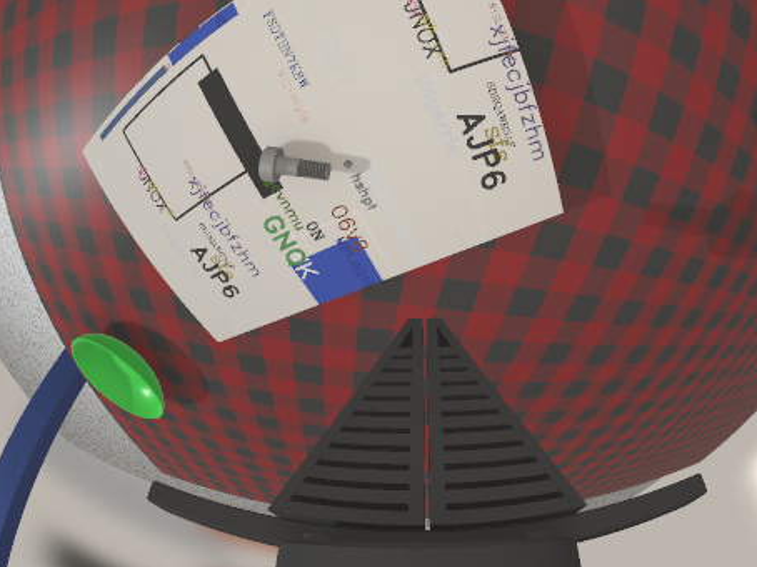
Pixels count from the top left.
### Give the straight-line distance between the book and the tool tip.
Around 3.9 inches to the book.

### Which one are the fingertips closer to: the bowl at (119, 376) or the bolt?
The bolt is nearest.

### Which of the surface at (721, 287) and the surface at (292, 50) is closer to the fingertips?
My pick is the surface at (292, 50).

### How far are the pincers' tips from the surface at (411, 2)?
Around 4.9 inches, I'd say.

